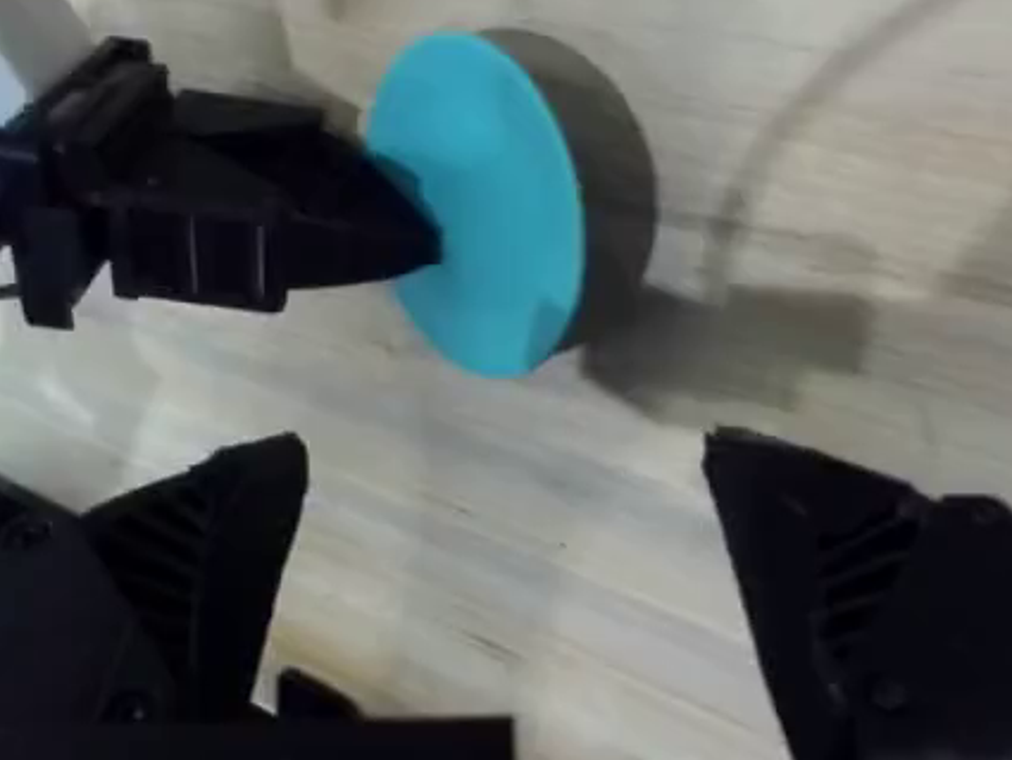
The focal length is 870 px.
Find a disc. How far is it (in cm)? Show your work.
Position in the image: (467, 134)
Endpoints: (447, 34), (514, 376)
Apparent span = √((514 − 447)² + (376 − 34)²) = 349 px
Real span ≈ 11.1 cm
Depth = focal length × real span / apparent span = 870 × 11.1 / 349 = 27.7 cm
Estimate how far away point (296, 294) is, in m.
0.373
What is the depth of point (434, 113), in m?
0.294
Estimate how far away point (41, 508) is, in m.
0.508
